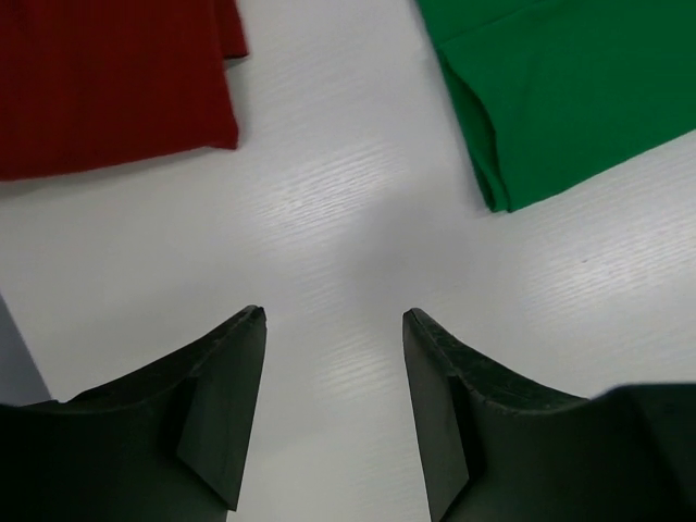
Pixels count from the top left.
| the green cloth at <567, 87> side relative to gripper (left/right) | right |
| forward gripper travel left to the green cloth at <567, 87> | 0.144 m |
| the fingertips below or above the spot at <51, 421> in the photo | above |
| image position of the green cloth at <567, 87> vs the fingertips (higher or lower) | higher |
